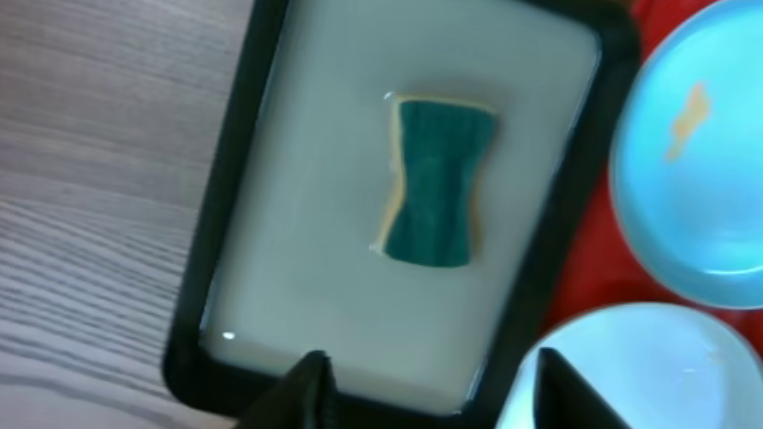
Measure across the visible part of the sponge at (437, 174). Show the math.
True size ≈ 8.7 cm
Opposite edges: (426, 266), (446, 100)
Size in pixels = √((446 − 426)² + (266 − 100)²) = 167 px
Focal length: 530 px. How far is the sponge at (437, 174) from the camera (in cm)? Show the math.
Distance from the camera = focal length × true size / size in pixels = 530 × 8.7 / 167 = 27.6 cm
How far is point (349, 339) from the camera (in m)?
0.320
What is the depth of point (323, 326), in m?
0.317
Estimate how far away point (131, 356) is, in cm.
31.4
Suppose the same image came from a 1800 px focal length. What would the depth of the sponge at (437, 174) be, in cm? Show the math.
Distance from the camera = focal length × true size / size in pixels = 1800 × 8.7 / 167 = 93.8 cm
